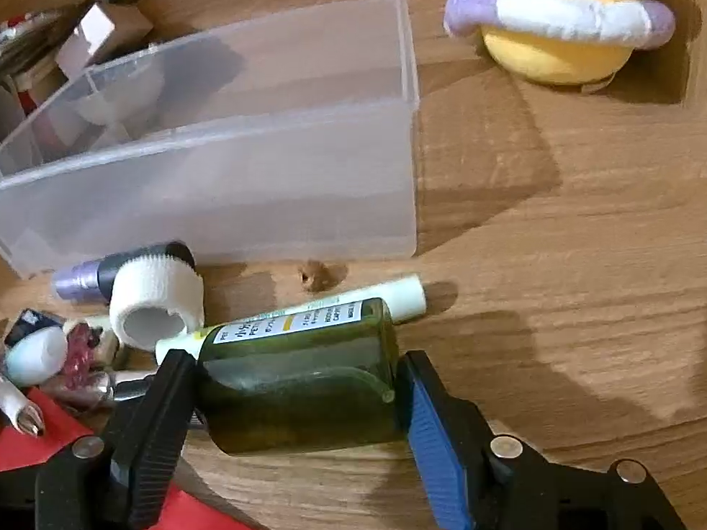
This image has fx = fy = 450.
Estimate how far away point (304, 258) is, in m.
0.203
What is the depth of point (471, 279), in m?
0.172
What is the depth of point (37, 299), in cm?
24.4
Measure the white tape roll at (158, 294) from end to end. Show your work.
True size ≈ 3.6 cm
Edge pixels: (156, 255), (156, 342)
Apparent size = 342 − 255 = 87 px
